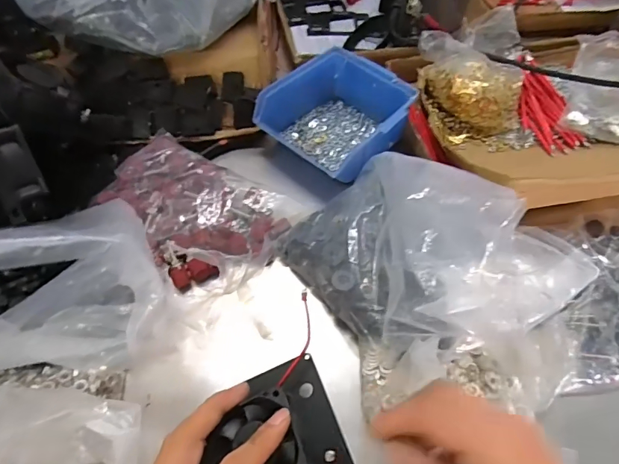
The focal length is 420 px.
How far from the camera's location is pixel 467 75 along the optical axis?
443 millimetres

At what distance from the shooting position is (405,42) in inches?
22.33

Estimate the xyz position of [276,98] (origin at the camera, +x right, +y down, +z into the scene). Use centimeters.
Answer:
(-3.5, -14.3, 45.2)

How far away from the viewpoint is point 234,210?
393 millimetres

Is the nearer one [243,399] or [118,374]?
[243,399]

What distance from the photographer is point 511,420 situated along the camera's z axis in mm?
224

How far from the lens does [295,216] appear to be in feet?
1.335

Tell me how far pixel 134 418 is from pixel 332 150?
32.3 centimetres

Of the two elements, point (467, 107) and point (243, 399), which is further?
point (467, 107)

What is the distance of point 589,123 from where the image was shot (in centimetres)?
46.1

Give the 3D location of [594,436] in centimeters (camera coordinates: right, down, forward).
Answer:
(21.2, 15.1, 30.9)

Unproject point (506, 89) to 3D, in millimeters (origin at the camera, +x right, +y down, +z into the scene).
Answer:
(213, -155, 453)

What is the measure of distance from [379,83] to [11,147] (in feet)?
1.148

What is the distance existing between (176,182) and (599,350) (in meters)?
0.388

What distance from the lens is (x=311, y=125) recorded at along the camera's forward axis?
1.616 feet

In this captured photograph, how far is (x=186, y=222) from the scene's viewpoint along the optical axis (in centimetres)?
39.4

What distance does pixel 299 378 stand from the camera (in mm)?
315

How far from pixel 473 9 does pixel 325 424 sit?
584 mm

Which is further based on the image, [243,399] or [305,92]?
[305,92]

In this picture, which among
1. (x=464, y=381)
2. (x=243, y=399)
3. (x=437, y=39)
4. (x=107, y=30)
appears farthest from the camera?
(x=437, y=39)

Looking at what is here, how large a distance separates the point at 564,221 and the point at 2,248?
17.73 inches

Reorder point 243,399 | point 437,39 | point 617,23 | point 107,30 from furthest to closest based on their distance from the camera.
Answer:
point 617,23
point 437,39
point 107,30
point 243,399

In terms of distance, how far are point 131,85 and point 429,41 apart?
0.340 metres
